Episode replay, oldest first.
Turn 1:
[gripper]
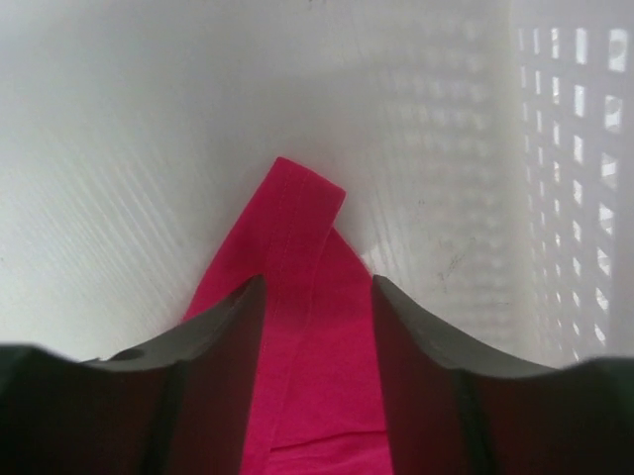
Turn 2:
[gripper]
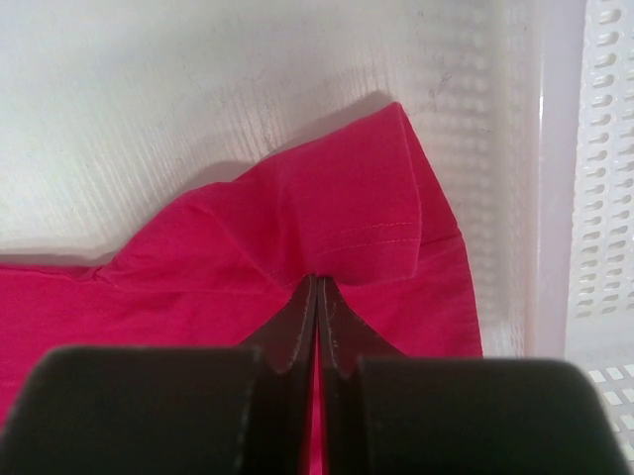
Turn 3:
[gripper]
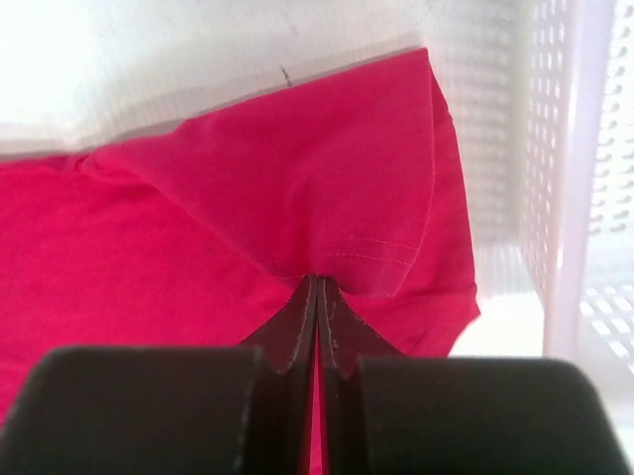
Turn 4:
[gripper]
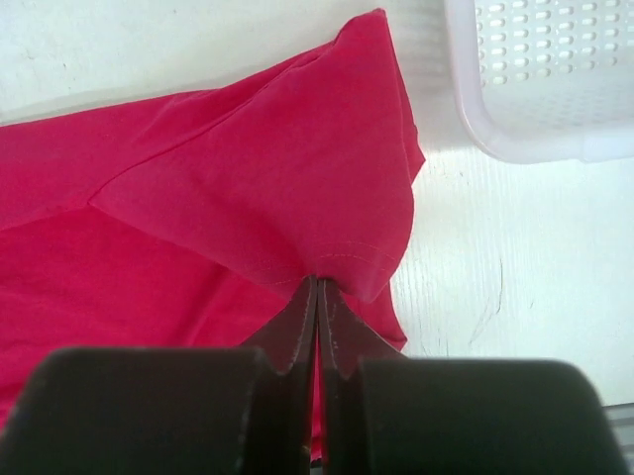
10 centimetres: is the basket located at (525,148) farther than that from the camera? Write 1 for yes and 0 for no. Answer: 1
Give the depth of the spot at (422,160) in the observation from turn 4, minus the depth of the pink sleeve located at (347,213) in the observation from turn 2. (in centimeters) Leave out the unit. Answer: 12.8
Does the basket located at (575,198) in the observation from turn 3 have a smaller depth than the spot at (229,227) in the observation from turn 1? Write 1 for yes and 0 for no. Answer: 0
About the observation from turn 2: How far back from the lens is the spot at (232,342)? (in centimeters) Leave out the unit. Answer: 25.6
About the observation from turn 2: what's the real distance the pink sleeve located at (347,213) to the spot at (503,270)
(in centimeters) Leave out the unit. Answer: 13.3
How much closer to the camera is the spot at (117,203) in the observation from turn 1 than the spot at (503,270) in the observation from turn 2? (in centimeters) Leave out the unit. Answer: 9.1
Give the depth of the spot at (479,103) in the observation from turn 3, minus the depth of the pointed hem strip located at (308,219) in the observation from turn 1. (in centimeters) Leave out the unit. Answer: 7.2
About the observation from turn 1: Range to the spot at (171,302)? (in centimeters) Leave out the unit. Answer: 17.1
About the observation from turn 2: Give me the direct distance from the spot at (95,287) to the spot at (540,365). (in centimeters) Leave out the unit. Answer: 26.2
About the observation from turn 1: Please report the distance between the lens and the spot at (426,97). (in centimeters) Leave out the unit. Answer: 13.6
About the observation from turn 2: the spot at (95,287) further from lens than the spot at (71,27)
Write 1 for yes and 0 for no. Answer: 1
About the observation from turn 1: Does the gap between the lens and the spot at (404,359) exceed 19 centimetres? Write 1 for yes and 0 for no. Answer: 0
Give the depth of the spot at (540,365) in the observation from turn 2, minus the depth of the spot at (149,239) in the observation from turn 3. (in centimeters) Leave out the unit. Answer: -22.0
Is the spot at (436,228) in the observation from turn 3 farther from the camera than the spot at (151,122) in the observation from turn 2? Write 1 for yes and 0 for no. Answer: 1
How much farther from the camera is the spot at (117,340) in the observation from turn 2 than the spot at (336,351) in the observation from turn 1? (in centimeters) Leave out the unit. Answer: 7.1
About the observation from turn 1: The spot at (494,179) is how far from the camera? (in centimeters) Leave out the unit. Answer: 15.1
